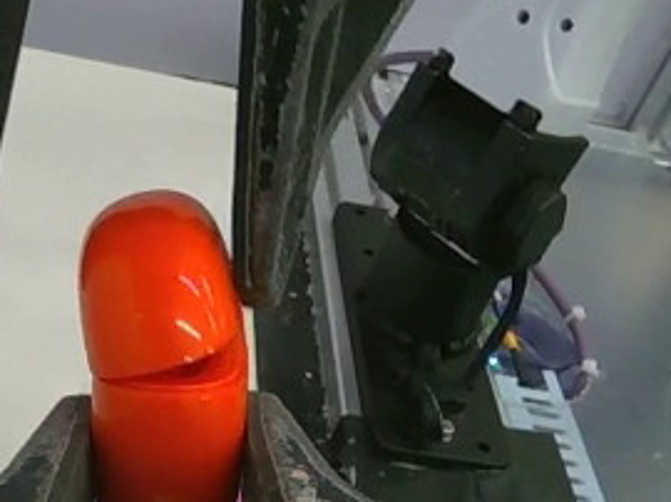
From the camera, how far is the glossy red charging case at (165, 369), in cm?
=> 11.7
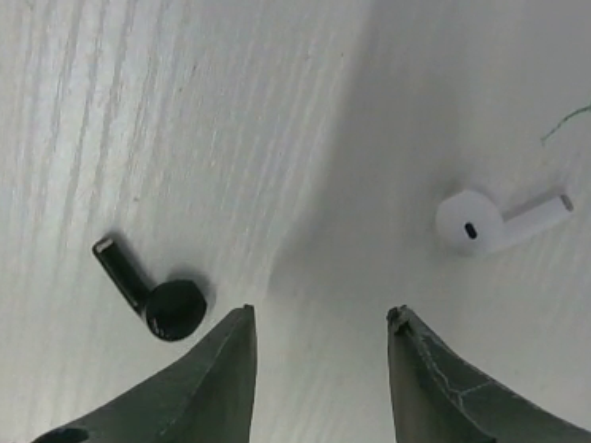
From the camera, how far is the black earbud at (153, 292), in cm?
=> 16.1
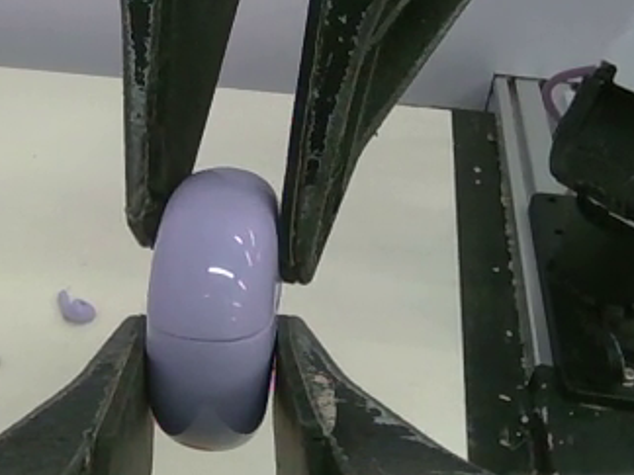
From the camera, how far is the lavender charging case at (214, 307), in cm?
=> 11.4
